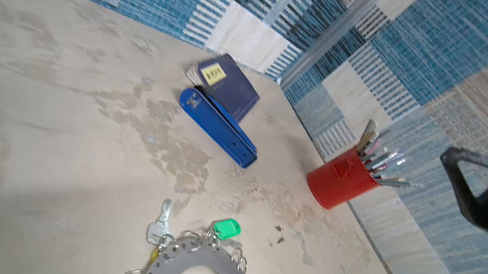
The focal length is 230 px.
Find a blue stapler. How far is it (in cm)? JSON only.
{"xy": [200, 105], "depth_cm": 36.1}
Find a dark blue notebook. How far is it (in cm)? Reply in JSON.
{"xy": [225, 81], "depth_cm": 48.2}
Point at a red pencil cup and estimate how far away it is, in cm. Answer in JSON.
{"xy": [341, 179], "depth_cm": 47.4}
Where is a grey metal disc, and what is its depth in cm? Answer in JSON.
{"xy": [165, 270], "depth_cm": 22.4}
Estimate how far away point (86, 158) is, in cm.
23.0
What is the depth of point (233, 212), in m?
0.325
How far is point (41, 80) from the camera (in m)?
0.241
